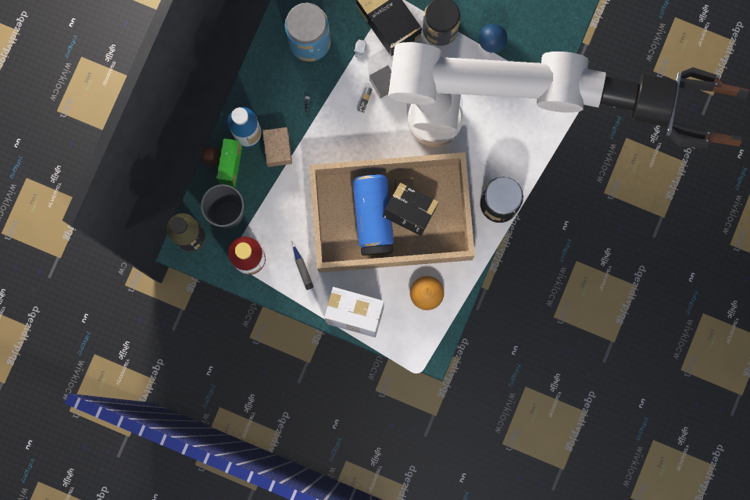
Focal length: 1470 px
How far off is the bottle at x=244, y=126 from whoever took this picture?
9.0 ft
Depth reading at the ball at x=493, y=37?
9.4 ft
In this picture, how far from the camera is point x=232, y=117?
8.9 ft
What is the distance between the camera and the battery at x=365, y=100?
9.4 ft
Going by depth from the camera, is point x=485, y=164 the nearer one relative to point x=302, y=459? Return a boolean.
true
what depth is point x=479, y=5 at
9.6 ft
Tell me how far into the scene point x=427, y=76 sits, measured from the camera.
8.2 ft
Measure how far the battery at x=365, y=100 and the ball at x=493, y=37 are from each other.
0.9 ft
